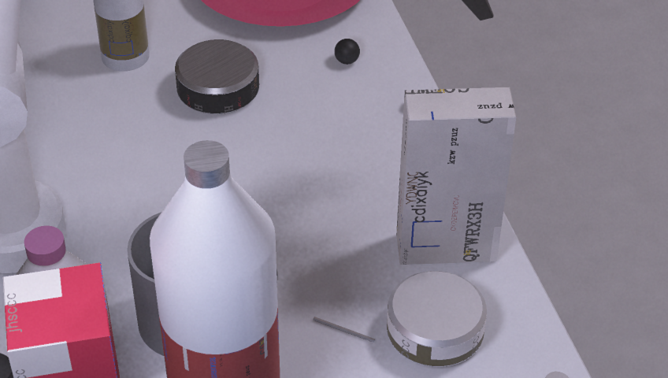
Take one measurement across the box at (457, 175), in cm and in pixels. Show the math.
Actual size ≈ 9.2 cm
Endpoints: (400, 172), (507, 179)
Size in the image = √((507 - 400)² + (179 - 172)²) = 107 px
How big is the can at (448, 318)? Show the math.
Actual size ≈ 8.4 cm
Endpoints: (387, 318), (485, 318)
Size in the image = 485 - 387 = 98 px
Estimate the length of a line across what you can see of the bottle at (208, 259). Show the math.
Actual size ≈ 8.6 cm
Endpoints: (152, 262), (275, 257)
Size in the image = √((275 - 152)² + (262 - 257)²) = 123 px
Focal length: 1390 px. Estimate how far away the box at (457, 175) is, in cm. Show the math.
Depth = focal length · actual size / size in the image = 1390 · 9.2 / 107 = 119.5 cm
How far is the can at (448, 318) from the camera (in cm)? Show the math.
Depth = focal length · actual size / size in the image = 1390 · 8.4 / 98 = 119.1 cm
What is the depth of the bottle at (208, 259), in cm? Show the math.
Depth = focal length · actual size / size in the image = 1390 · 8.6 / 123 = 97.2 cm
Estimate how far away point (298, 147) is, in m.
1.380
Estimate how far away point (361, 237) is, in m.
1.296
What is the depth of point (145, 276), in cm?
113.3
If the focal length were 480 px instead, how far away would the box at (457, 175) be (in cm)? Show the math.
Depth = focal length · actual size / size in the image = 480 · 9.2 / 107 = 41.3 cm
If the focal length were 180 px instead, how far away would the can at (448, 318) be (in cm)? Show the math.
Depth = focal length · actual size / size in the image = 180 · 8.4 / 98 = 15.4 cm
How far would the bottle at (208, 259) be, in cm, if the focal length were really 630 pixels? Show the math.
Depth = focal length · actual size / size in the image = 630 · 8.6 / 123 = 44.0 cm
